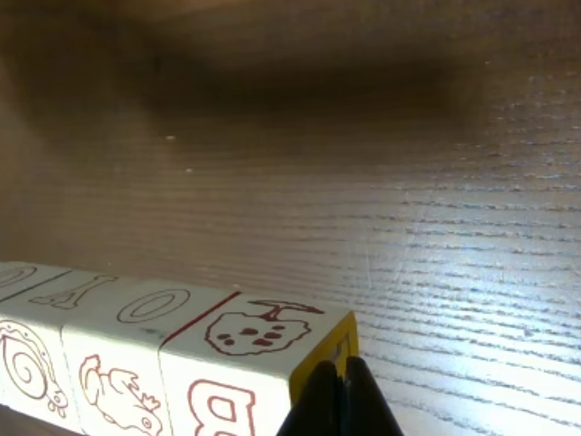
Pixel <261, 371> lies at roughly 9.6 centimetres from the camera.
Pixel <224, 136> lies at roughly 21.6 centimetres from the camera.
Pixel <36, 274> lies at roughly 16.3 centimetres from the camera.
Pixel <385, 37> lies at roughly 16.8 centimetres from the camera.
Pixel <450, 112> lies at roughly 16.3 centimetres from the camera.
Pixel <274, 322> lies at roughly 11.4 centimetres from the camera.
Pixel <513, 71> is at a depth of 14.9 centimetres.
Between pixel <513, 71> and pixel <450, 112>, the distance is 2.3 centimetres.
